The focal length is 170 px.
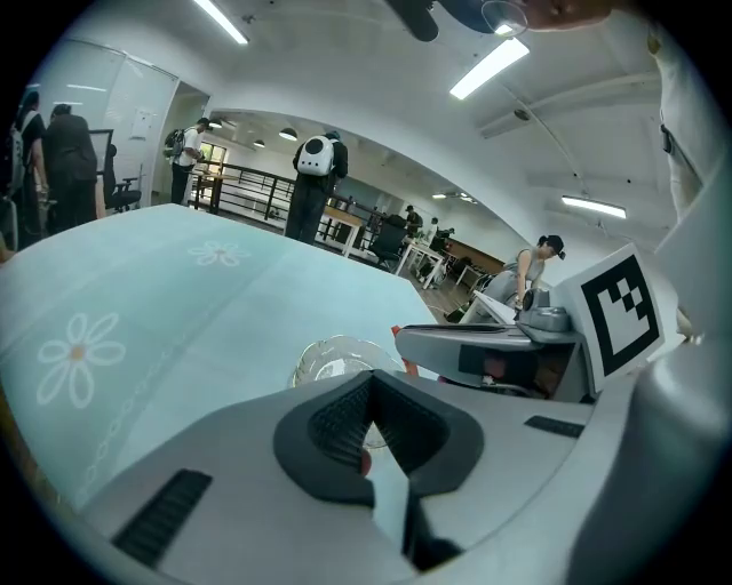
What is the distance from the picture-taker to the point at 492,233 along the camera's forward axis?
4023 mm

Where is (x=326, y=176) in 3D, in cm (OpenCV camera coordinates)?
(-41.2, -115.0, 152.2)

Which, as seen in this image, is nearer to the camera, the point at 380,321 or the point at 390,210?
the point at 380,321

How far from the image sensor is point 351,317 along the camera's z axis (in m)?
0.362

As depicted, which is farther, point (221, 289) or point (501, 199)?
point (501, 199)

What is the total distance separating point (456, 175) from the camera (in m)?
2.521

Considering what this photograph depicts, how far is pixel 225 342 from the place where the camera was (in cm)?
18.8

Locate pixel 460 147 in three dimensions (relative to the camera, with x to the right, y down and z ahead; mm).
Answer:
(1614, -2514, 2299)

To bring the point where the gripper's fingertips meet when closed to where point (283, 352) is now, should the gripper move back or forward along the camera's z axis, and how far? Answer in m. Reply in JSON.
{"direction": "forward", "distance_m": 0.110}

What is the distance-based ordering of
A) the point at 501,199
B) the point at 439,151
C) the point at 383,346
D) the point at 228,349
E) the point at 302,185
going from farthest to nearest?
the point at 501,199 → the point at 439,151 → the point at 302,185 → the point at 383,346 → the point at 228,349

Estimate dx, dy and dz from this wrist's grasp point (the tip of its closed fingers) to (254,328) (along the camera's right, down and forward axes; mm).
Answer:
(-178, 2, 121)

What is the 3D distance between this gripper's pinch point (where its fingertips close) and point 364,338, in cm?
21.3

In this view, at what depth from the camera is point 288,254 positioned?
49.4 cm

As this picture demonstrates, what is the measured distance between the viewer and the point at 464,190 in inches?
103.79

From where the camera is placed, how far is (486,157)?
92.77 inches

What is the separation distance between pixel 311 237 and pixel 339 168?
789 millimetres

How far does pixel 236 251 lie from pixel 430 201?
5383 mm

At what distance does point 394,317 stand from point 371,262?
2833 mm

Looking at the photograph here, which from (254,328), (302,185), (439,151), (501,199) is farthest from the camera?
(501,199)

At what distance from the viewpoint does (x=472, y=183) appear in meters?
2.581

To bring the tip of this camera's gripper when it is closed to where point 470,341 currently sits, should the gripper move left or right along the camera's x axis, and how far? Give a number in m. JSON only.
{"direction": "right", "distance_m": 0.057}

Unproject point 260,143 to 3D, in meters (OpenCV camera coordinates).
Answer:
(-3.116, -4.305, 3.621)

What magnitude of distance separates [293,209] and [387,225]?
1.564 meters

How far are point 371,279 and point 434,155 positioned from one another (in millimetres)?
3061

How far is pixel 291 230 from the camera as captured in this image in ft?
5.883

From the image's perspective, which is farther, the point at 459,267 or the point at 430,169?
the point at 459,267

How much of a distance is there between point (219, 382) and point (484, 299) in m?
1.538
